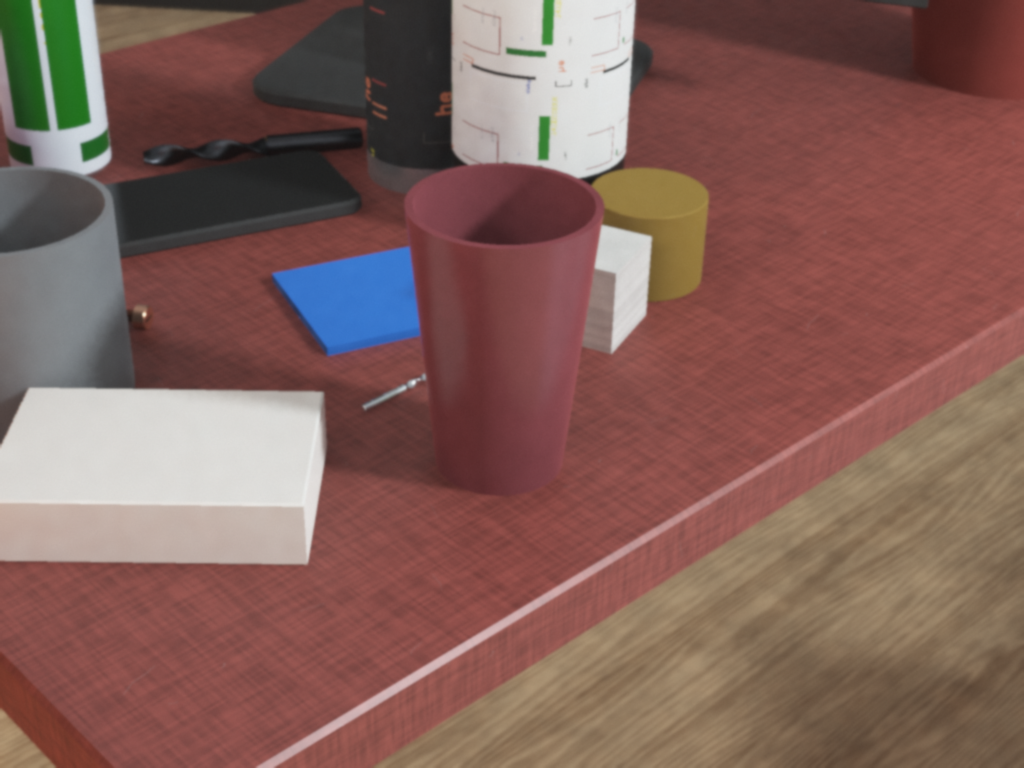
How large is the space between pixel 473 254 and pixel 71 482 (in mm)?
166

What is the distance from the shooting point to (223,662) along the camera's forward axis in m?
0.524

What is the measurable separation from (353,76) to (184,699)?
1.744 feet

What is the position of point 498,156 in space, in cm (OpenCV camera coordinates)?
(-0.7, -11.0, 75.8)

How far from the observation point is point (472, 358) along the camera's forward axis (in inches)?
22.42

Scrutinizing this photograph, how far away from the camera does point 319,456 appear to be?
0.605 meters

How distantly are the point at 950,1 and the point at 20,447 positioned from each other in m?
0.634

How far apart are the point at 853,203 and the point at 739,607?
1.143 metres

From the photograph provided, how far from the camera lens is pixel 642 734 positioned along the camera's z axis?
1730mm

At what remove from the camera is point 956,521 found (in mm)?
2076

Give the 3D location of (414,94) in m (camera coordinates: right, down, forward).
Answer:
(-0.050, -0.149, 0.807)

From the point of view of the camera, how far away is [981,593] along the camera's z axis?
6.397 feet

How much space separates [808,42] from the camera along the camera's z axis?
1.054 meters

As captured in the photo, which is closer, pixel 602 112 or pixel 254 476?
pixel 254 476

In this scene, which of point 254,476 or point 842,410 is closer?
point 254,476

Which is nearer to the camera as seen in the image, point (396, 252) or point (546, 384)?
point (546, 384)

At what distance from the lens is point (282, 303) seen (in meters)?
0.733

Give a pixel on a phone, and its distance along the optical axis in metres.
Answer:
(228, 201), 0.806 metres
